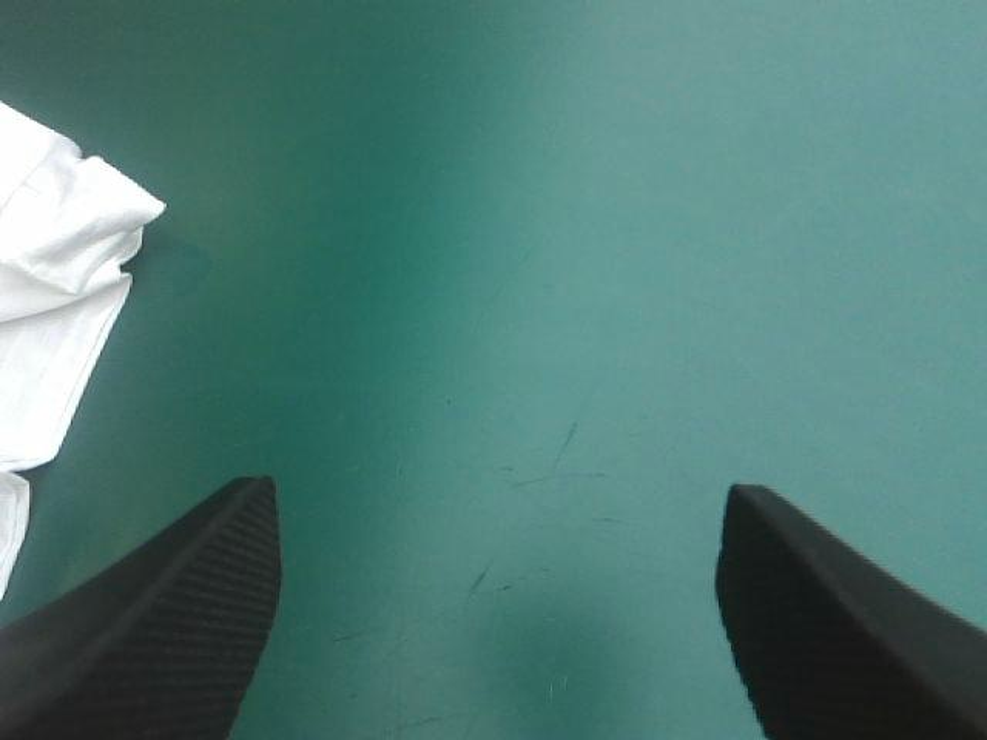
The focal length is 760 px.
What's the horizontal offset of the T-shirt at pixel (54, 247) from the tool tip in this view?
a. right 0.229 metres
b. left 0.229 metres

b. left 0.229 metres

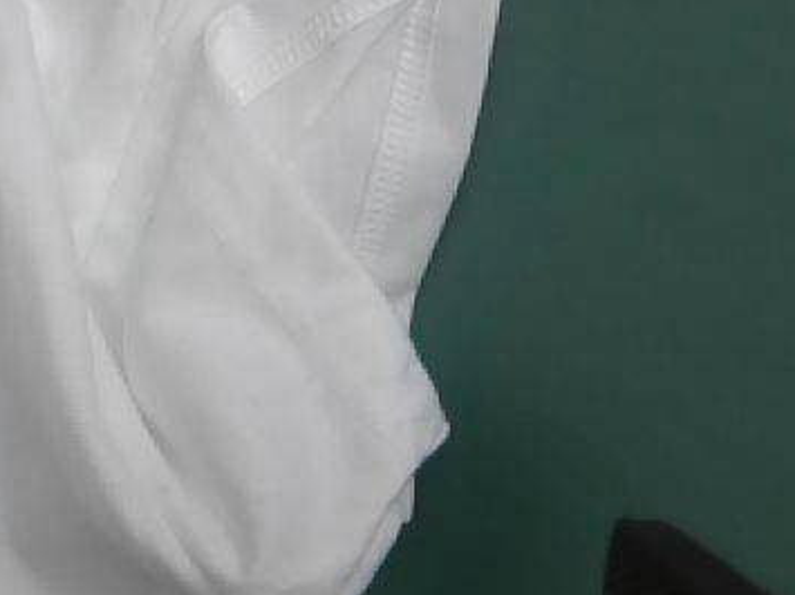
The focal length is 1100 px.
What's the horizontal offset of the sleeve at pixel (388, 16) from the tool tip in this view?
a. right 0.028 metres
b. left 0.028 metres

a. right 0.028 metres

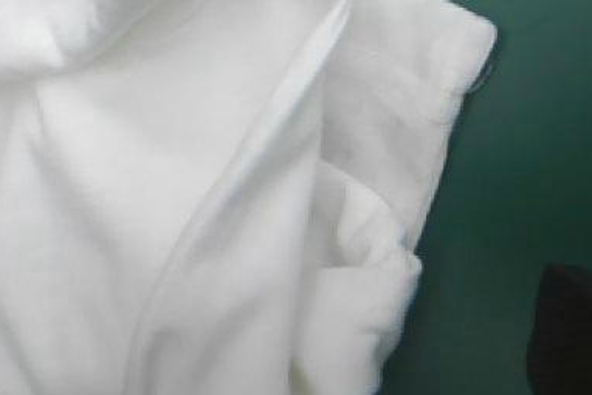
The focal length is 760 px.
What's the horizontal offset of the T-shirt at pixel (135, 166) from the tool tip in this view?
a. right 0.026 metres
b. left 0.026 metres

b. left 0.026 metres

